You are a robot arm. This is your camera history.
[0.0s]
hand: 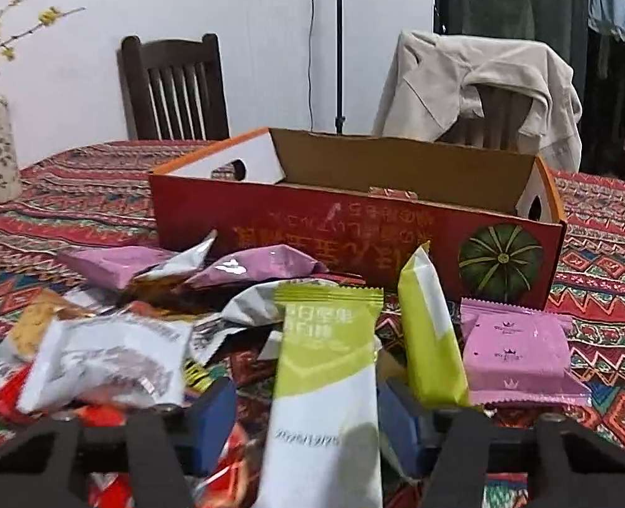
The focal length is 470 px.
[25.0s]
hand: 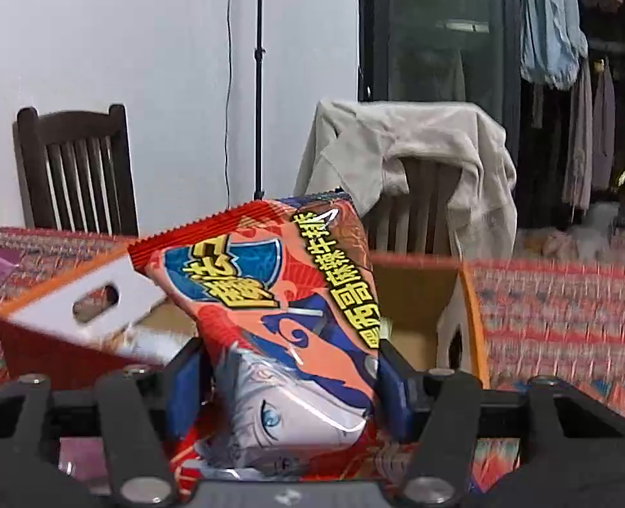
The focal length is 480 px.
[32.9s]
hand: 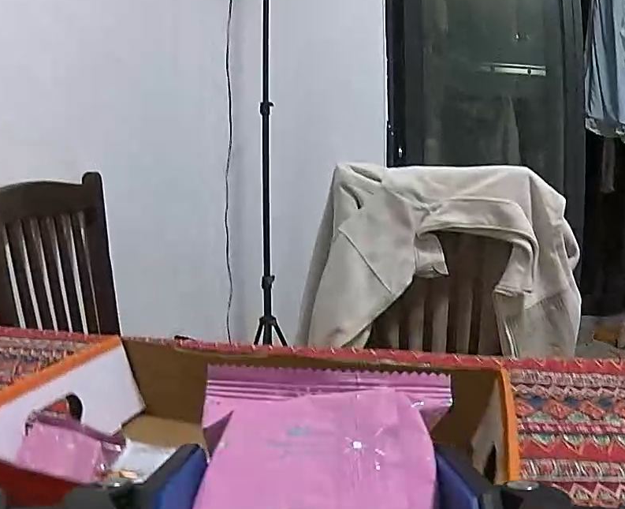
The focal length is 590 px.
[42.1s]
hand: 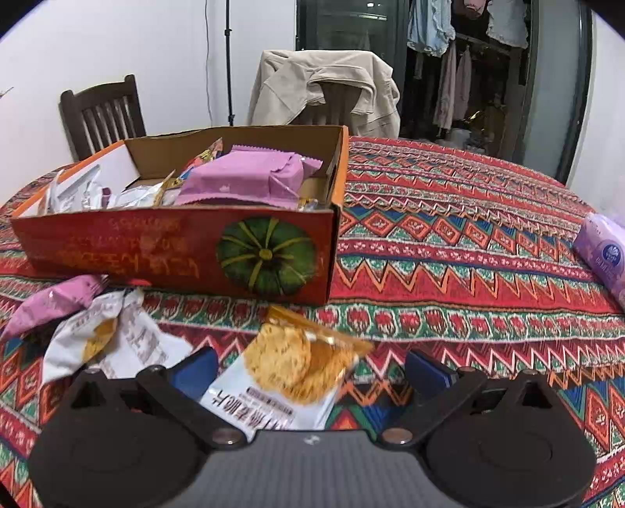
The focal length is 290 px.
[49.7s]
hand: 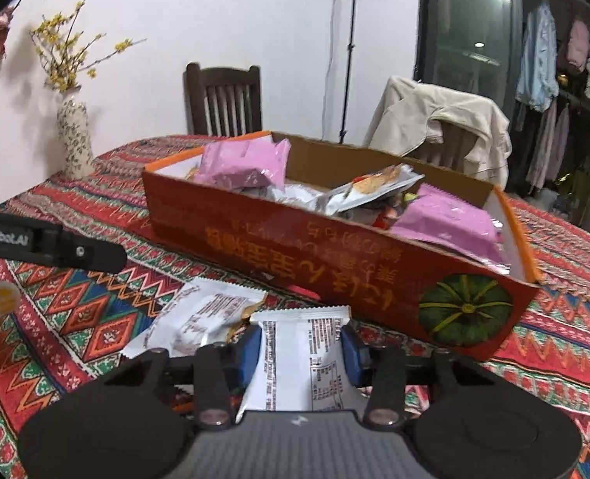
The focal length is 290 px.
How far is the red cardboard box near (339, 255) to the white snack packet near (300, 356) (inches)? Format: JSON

{"answer_in": 2.7}

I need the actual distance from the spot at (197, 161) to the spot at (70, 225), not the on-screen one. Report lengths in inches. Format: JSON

{"answer_in": 7.5}

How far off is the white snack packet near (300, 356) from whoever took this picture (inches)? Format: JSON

{"answer_in": 5.0}

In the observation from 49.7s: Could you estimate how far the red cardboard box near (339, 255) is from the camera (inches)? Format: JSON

{"answer_in": 6.8}

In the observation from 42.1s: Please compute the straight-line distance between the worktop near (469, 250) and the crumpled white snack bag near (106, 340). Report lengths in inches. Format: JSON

{"answer_in": 11.4}

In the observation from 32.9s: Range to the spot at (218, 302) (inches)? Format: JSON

{"answer_in": 74.1}

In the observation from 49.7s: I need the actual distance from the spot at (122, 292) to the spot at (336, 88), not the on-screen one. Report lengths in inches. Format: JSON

{"answer_in": 67.3}

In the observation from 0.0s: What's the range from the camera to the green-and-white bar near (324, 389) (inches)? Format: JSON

{"answer_in": 7.2}

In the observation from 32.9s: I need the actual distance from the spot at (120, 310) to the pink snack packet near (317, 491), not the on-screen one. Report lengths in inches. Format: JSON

{"answer_in": 53.2}

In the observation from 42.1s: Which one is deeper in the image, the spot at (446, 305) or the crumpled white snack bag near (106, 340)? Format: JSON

{"answer": "spot at (446, 305)"}

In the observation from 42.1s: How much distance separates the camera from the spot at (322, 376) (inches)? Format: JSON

{"answer_in": 5.3}

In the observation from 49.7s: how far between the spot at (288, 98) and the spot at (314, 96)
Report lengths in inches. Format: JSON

{"answer_in": 10.7}

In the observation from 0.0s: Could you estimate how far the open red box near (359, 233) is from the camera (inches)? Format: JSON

{"answer_in": 12.7}

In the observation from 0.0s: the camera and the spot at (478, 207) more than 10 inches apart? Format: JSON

{"answer": true}

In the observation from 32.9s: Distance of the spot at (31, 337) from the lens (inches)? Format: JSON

{"answer_in": 28.8}

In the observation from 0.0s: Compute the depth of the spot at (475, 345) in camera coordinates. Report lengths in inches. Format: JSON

{"answer_in": 9.3}

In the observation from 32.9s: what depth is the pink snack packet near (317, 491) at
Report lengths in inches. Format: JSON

{"answer_in": 4.4}

